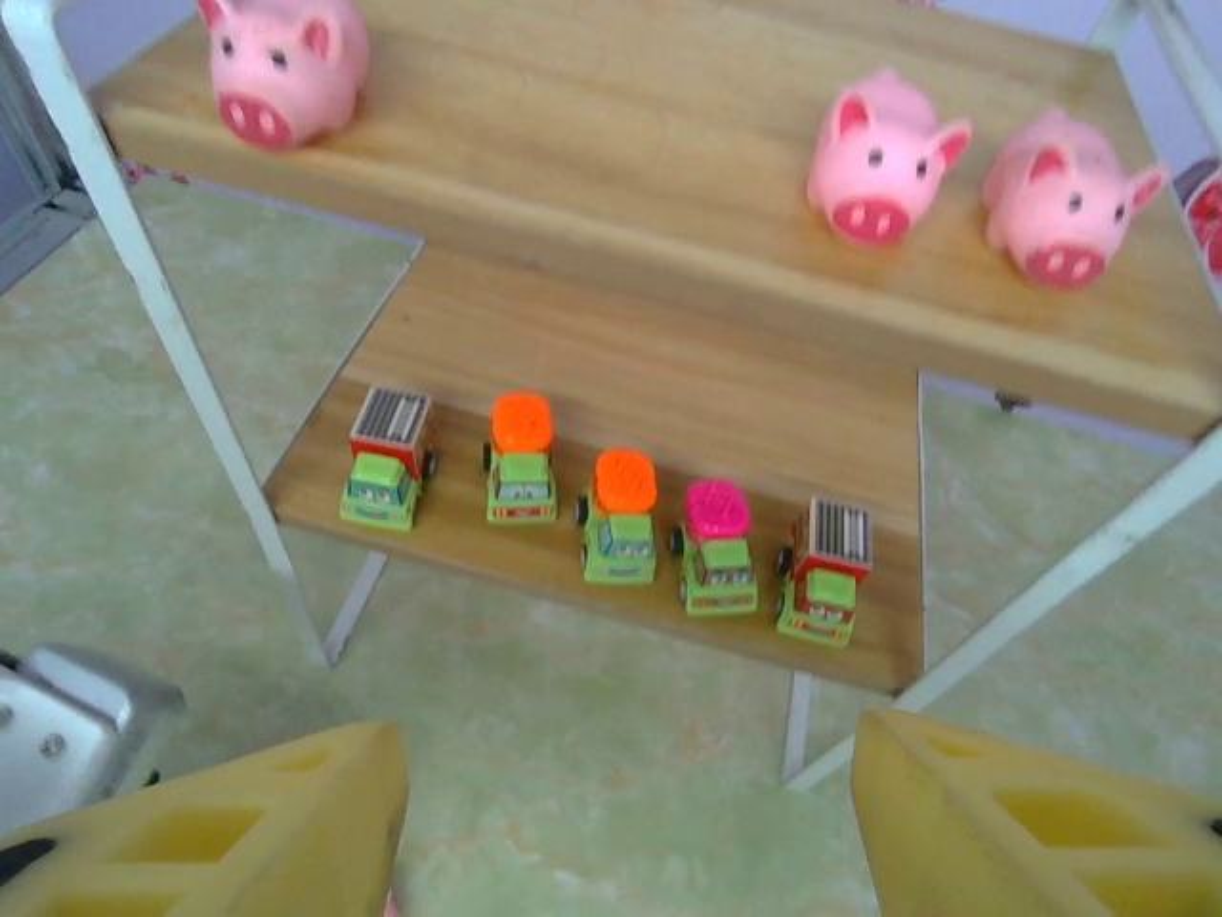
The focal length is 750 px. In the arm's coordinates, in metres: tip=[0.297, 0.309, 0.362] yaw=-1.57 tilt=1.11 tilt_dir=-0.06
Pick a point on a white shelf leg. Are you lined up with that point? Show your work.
White shelf leg: pixel (1142, 526)
Where the gripper would land if lowered straight down: below the image
Gap right in the image ≈ 0.144 m
Gap up in the image ≈ 0.077 m
Image right, in the arm's axes = (cos(yaw), sin(yaw)) = (cos(-1.57), sin(-1.57)) = (0.001, -1.000)
Image up, in the arm's axes = (-sin(yaw), cos(yaw)) = (1.000, 0.001)
Move = gap right × image right + gap up × image up = 0.144 × (0.001, -1.000) + 0.077 × (1.000, 0.001) = (0.077, -0.144) m
Target = tip + move = (0.297, 0.309) + (0.077, -0.144) = (0.374, 0.165) m
Length of the move = √(0.077² + (-0.144)²) = 0.163 m
Lined up (within 0.02 m)? 0.163 ≥ 0.02, so no
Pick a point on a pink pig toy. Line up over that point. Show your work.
Pink pig toy: pixel (291, 58)
Where the gripper would land if lowered straight down: below the image
Gap right in the image ≈ -0.074 m
Gap up in the image ≈ 0.142 m
Image right, in the arm's axes = (cos(yaw), sin(yaw)) = (cos(-1.57), sin(-1.57)) = (0.001, -1.000)
Image up, in the arm's axes = (-sin(yaw), cos(yaw)) = (1.000, 0.001)
Move = gap right × image right + gap up × image up = -0.074 × (0.001, -1.000) + 0.142 × (1.000, 0.001) = (0.142, 0.074) m
Target = tip + move = (0.297, 0.309) + (0.142, 0.074) = (0.439, 0.383) m
Length of the move = √(0.142² + 0.074²) = 0.160 m
Lined up before the move (within 0.02 m)? 0.160 ≥ 0.02, so no
